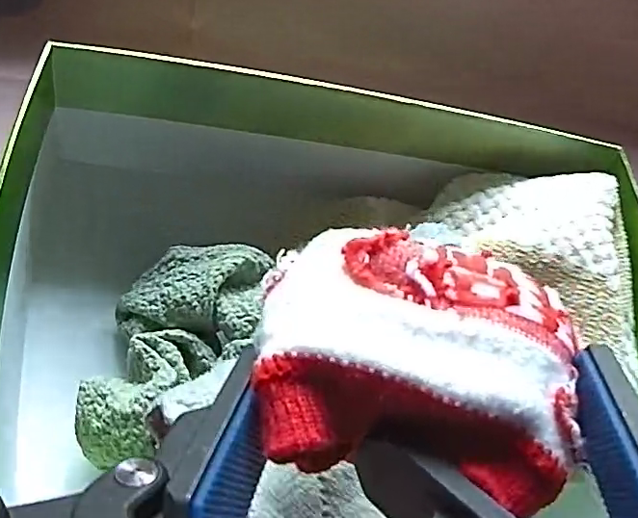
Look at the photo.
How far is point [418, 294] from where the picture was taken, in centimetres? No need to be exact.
11
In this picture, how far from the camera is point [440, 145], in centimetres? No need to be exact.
26
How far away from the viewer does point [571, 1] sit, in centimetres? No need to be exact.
34
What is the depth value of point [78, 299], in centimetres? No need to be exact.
23
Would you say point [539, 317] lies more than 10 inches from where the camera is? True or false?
False
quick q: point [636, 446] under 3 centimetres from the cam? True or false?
False
